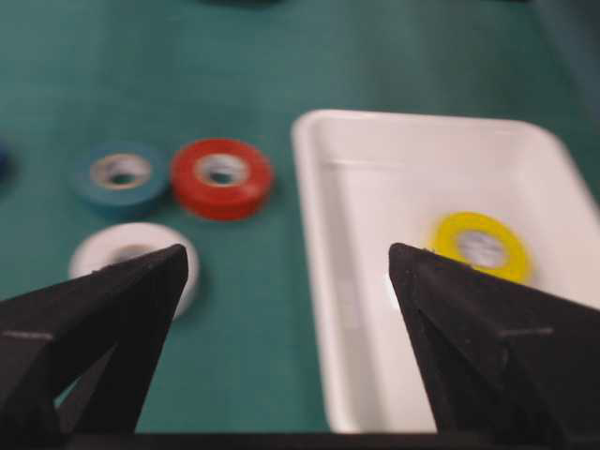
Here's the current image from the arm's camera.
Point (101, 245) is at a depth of 40.2 cm.
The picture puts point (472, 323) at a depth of 9.7 cm.
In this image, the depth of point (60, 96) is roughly 51.6 cm.
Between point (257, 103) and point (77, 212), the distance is 19.2 cm.
